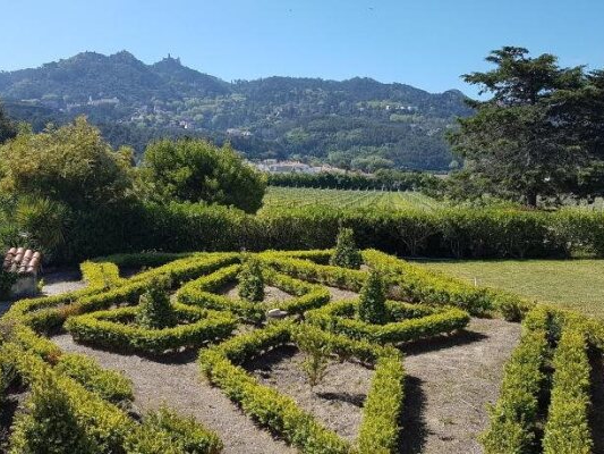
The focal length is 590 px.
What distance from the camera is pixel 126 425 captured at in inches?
255

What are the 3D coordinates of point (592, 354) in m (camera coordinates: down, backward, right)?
(2.16, -10.02, 4.92)

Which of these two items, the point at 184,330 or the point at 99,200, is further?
the point at 99,200

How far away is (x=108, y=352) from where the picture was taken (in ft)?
33.2

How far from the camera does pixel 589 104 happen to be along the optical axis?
3172 centimetres

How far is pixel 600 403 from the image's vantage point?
825 cm

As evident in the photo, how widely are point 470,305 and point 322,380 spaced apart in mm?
4840

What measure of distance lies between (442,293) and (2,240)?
13.0 meters

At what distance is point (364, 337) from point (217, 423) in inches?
140

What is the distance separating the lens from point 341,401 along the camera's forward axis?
26.8 feet

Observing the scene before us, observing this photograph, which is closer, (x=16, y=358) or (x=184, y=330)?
(x=16, y=358)

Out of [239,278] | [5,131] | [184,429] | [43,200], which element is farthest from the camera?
[5,131]

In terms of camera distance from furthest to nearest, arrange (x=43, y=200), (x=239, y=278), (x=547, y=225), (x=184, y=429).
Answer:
(x=547, y=225) → (x=43, y=200) → (x=239, y=278) → (x=184, y=429)

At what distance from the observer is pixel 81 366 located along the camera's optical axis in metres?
8.35

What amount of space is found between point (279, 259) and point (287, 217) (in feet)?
17.4

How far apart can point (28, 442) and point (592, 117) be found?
109ft

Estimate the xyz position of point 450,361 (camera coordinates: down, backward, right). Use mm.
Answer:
(2199, -9681, 2430)

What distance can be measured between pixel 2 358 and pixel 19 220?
10516 millimetres

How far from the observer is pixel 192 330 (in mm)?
10068

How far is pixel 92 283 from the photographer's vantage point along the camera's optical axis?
14327 mm

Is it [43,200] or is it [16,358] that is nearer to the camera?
[16,358]

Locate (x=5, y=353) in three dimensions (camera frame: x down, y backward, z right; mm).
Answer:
(1849, -8669, -4343)

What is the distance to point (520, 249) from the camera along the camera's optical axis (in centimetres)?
2216
